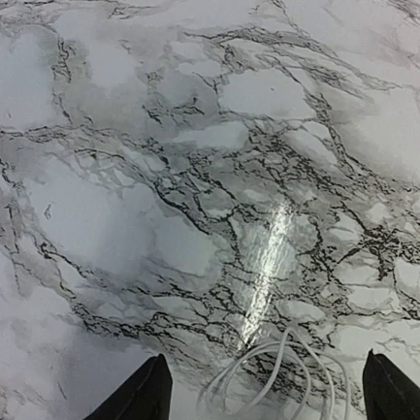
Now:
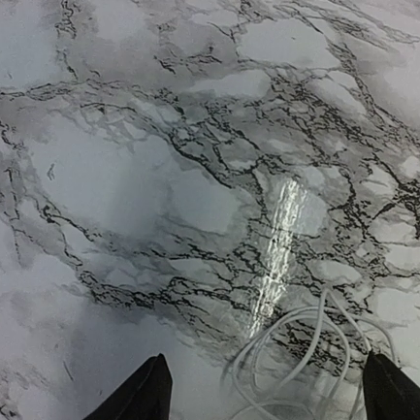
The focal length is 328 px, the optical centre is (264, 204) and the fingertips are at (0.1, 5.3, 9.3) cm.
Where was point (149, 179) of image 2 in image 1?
[136, 224]
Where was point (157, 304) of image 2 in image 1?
[142, 335]
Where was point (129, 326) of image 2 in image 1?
[117, 353]
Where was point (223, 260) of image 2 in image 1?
[200, 298]
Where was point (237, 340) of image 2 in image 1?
[211, 369]
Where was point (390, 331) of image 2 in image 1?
[351, 364]
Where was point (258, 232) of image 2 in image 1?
[232, 274]
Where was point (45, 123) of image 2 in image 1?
[42, 165]
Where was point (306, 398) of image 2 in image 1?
out of view
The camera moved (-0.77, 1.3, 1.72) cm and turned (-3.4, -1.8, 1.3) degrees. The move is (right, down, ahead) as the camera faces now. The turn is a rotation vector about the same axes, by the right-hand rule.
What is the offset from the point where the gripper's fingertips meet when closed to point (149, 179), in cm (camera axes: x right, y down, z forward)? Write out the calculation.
Same point in image 1: (136, 224)
Lens distortion: small
Corrected for the turn = (136, 224) rotated by (3.4, 1.8, -1.3) degrees = (148, 207)
Parallax in y = 207 - 179 = 28 px
Pixels from centre = 207 - 204 = 3 px
Depth = (focal length × move down - pixels from centre × move ahead) / parallax = (328 × 1.3 - 3 × 1.72) / 28 = (426.4 - 5.16) / 28 = 421.24 / 28 = 15.0 cm
Right of the camera ≈ -5.5 cm
Down from the camera ≈ -1.2 cm
Offset = (right, down, depth) - fingertips = (-5.5, -1.2, 15.0) - (0.1, 5.3, 9.3) = (-5.6, -6.5, 5.7) cm
Would the fingertips close on that exact spot? no
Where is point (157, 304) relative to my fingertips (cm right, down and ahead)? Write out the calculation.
Same point in image 1: (142, 335)
Lens distortion: too large to triangulate
Estimated depth ≈ 12.9 cm
Right of the camera ≈ -4.5 cm
Down from the camera ≈ 4.2 cm
Offset = (right, down, depth) - fingertips = (-4.5, 4.2, 12.9) - (0.1, 5.3, 9.3) = (-4.6, -1.1, 3.6) cm
Would the fingertips close on that exact spot? no
